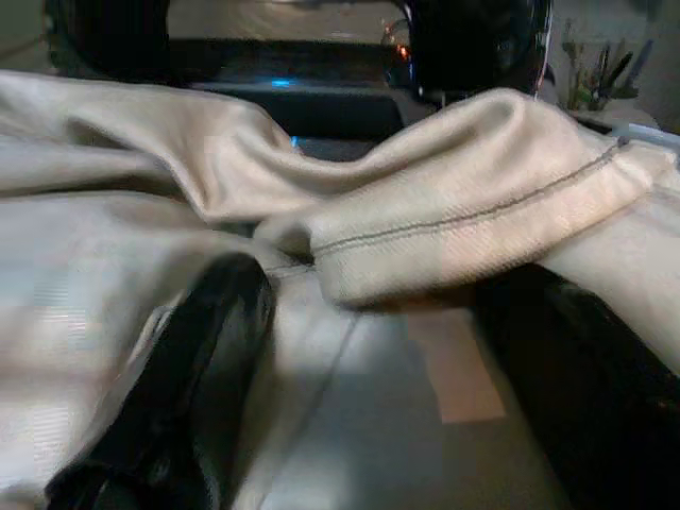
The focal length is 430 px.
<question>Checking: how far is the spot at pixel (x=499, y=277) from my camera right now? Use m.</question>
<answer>0.089 m</answer>
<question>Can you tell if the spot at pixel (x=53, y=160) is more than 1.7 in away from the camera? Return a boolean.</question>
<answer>true</answer>
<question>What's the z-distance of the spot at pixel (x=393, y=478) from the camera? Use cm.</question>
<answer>7.7 cm</answer>
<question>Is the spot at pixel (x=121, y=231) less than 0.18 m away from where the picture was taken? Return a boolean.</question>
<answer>true</answer>
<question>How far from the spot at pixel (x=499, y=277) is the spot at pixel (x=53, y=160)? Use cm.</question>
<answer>10.9 cm</answer>
